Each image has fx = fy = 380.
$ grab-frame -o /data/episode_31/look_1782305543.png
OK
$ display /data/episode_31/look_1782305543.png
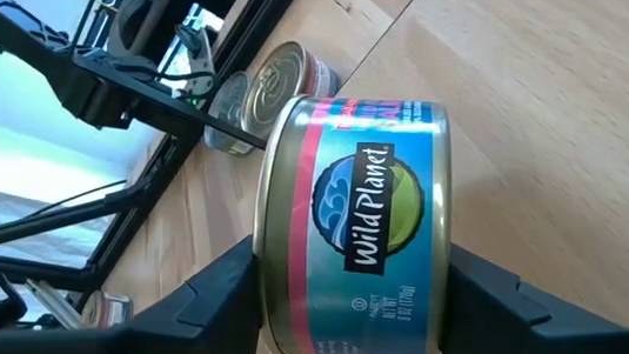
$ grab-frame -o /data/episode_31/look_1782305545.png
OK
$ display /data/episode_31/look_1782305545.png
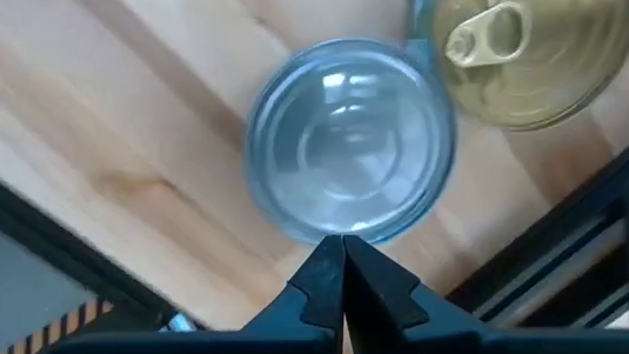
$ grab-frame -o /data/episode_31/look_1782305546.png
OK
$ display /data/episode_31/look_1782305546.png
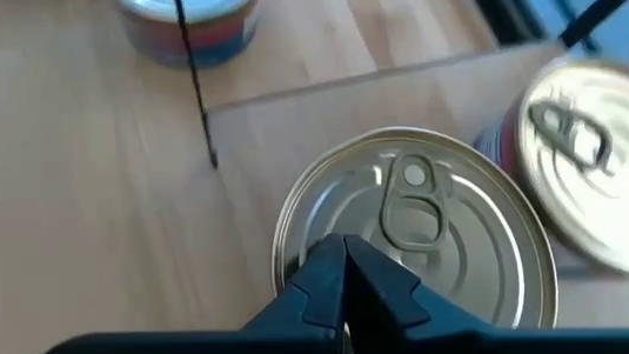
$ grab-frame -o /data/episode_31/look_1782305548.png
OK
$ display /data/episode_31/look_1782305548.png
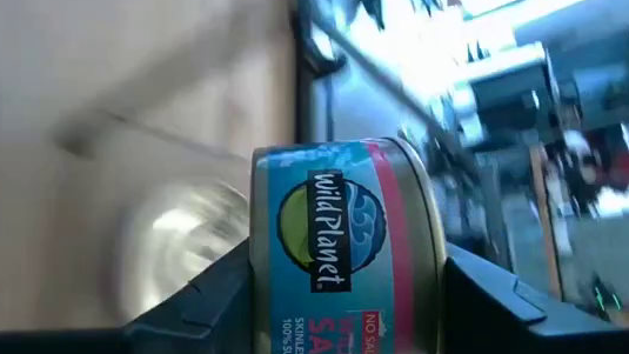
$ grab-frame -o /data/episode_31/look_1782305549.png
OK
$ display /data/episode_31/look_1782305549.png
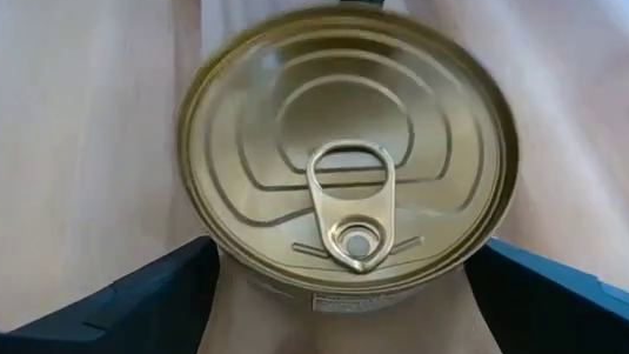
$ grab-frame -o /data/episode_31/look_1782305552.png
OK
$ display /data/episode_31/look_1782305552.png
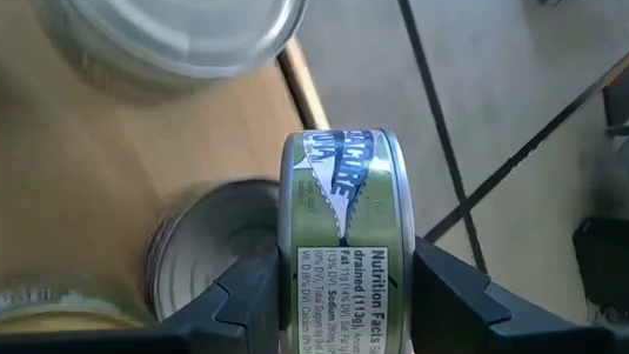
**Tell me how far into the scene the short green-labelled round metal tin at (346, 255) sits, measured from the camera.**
0.087 m

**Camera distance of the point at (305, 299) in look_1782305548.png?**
0.083 m

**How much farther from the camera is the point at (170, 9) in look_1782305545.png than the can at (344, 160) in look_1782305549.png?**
0.064 m

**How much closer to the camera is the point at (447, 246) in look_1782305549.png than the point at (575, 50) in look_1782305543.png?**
0.055 m

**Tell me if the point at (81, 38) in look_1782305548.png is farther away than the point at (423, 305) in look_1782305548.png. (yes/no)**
yes

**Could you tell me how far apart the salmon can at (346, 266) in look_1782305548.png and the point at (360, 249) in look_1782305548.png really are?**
0.005 m

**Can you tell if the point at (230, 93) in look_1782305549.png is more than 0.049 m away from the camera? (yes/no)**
yes

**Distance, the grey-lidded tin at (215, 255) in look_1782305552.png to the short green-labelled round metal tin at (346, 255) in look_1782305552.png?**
0.076 m

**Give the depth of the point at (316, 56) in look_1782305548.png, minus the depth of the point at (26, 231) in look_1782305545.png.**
0.257 m

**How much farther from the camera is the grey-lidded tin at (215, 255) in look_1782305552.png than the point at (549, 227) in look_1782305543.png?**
0.020 m

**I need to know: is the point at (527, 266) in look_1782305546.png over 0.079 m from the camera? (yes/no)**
yes

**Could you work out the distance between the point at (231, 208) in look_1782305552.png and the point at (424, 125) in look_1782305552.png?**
1.654 m

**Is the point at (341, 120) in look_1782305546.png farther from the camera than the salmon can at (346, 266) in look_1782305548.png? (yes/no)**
yes

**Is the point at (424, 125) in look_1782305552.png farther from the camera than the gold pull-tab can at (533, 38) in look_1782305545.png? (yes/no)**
yes

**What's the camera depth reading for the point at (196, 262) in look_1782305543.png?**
0.409 m

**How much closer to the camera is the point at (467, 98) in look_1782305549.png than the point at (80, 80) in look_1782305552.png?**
0.059 m

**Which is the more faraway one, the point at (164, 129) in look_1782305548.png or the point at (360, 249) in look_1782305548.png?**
the point at (164, 129) in look_1782305548.png

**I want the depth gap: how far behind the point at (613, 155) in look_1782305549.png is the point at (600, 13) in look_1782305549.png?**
0.034 m

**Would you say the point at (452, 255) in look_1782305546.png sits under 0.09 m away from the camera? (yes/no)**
no

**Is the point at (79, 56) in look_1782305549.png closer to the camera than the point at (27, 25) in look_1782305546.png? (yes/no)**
yes

